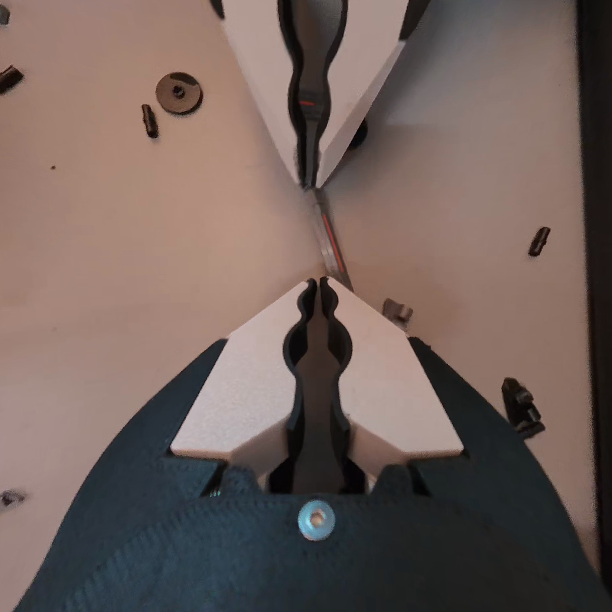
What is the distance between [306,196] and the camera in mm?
163

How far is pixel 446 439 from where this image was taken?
0.064m

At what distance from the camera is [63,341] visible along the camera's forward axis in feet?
0.507

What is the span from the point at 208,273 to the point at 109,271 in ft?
0.164

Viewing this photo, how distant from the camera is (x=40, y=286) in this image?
158mm

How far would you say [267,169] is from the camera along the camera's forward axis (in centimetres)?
16.5

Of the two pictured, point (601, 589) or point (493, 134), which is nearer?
point (601, 589)

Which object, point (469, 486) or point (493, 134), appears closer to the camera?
point (469, 486)

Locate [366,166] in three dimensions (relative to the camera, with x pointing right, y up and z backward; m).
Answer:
(0.034, 0.077, -0.165)

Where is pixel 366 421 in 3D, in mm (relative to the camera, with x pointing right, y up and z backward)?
(14, -27, -68)

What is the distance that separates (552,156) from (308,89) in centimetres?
14.2

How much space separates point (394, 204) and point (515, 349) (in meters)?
0.100

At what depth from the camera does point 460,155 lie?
16.5cm

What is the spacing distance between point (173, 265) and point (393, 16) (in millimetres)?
135

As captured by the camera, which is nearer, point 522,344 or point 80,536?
point 80,536

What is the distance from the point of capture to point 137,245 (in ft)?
0.525

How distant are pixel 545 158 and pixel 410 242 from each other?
93 mm

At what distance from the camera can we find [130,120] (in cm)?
16.8

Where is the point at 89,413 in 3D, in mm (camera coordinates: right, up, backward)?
(-105, -53, -150)

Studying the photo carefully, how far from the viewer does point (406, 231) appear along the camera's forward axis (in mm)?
160

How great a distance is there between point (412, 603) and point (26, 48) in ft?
0.915
